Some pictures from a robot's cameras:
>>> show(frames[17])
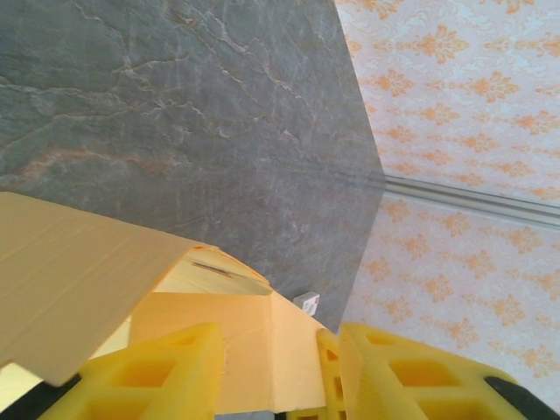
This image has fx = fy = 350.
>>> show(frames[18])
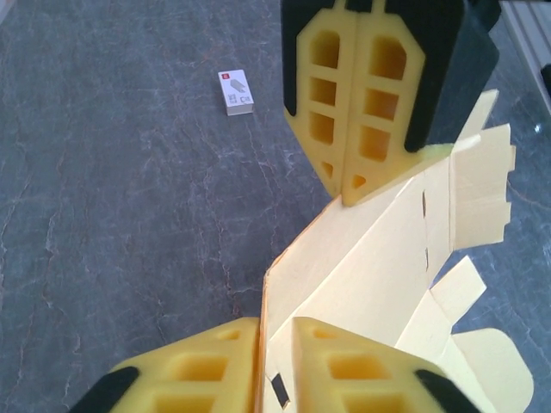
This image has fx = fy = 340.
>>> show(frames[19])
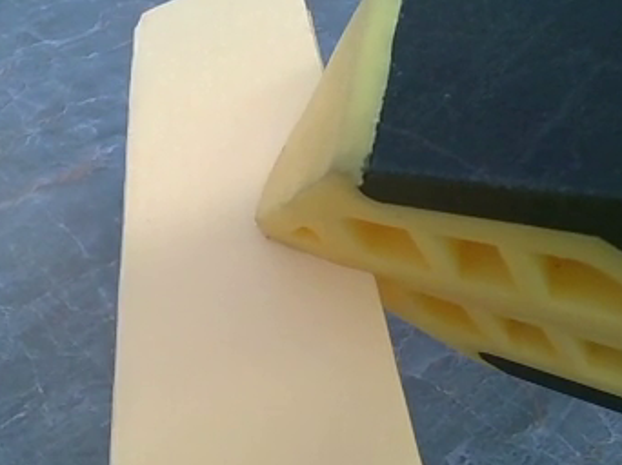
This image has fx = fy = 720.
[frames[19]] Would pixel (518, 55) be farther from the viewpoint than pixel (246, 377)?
no
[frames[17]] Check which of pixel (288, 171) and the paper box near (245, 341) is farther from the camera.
From the camera's viewpoint, the farther of pixel (288, 171) and the paper box near (245, 341) is pixel (288, 171).
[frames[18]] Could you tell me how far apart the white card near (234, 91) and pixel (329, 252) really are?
In the real scene, the white card near (234, 91) and pixel (329, 252) are separated by 12.0 in, point to point.
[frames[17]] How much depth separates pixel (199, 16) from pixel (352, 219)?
Along the optical axis, pixel (352, 219) is offset behind pixel (199, 16) by 15.2 in.
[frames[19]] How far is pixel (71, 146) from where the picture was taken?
The estimated depth of pixel (71, 146) from the camera is 11.8 in.
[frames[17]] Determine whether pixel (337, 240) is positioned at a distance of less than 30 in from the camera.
yes
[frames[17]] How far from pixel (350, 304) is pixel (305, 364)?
The estimated distance from pixel (350, 304) to pixel (305, 364) is 24.6 in.
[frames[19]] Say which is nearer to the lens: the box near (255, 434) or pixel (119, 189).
Between the box near (255, 434) and pixel (119, 189), the lens is nearest to the box near (255, 434).
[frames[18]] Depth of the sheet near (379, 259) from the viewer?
Measured from the camera, the sheet near (379, 259) is 6.9 in away.
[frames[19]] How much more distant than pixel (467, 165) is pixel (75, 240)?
The extra depth of pixel (75, 240) over pixel (467, 165) is 7.7 in.
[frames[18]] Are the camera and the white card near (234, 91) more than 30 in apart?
no
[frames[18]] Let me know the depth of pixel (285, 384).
The camera's distance to pixel (285, 384) comes out to 5.1 in.
